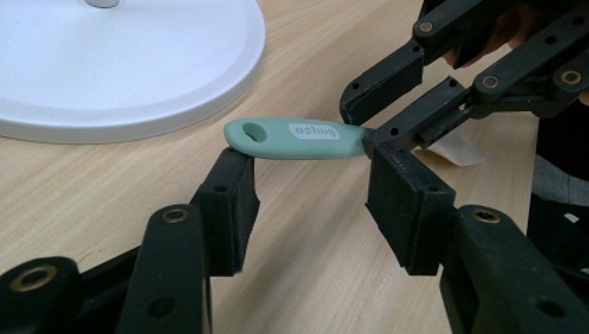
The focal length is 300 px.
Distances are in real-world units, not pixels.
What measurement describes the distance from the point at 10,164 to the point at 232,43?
5.30 inches

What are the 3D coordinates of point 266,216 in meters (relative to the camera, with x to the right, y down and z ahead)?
(-0.014, 0.024, 0.150)

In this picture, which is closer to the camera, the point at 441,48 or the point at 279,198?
the point at 441,48

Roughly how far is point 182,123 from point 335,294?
0.12m

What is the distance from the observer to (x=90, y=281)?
6.3 centimetres

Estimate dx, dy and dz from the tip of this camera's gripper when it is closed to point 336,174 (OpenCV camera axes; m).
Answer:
(0.015, 0.002, 0.065)

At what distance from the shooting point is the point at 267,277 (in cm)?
13.4

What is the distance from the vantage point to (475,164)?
0.22m

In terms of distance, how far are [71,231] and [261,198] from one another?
8.2 cm

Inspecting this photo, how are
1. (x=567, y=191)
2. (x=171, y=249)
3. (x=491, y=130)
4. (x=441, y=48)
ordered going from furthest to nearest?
(x=567, y=191) > (x=491, y=130) > (x=441, y=48) > (x=171, y=249)

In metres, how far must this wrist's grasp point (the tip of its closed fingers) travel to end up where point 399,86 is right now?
0.06

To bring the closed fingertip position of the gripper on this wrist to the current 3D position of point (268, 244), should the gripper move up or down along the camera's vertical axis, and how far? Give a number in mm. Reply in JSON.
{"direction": "down", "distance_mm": 34}

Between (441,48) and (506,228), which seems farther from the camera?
(441,48)

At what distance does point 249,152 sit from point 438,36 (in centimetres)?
9.6

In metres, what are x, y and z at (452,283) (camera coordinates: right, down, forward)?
(0.038, 0.028, 0.072)

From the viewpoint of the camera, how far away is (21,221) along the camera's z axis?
4.70 inches

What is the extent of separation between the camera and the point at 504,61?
0.10 meters

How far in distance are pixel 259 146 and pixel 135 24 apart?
15.5 cm

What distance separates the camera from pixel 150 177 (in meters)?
0.14

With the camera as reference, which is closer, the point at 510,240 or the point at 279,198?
the point at 510,240

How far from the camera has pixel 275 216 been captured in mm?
151

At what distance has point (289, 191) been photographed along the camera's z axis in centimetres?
16.2

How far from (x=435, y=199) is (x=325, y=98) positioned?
0.15 meters

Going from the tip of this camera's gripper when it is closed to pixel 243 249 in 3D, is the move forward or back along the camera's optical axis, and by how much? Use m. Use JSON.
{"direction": "back", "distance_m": 0.029}

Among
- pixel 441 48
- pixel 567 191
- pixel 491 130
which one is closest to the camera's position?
pixel 441 48

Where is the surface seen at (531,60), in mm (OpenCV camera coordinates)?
(81, -36, 102)

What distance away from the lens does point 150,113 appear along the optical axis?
0.15m
